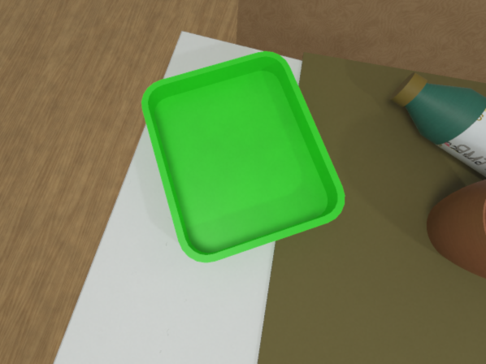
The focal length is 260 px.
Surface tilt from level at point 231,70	90 deg
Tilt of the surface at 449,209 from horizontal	81 deg
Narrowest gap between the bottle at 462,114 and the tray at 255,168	8.3cm
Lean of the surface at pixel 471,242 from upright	3 deg
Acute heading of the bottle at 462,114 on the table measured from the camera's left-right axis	37 deg
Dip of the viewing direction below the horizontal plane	78 deg
